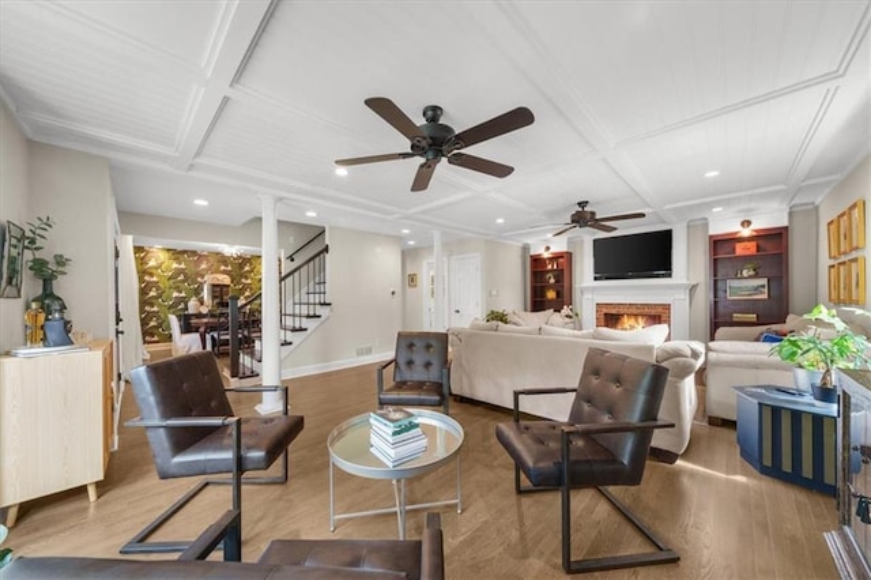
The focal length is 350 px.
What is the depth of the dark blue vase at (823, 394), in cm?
214.5
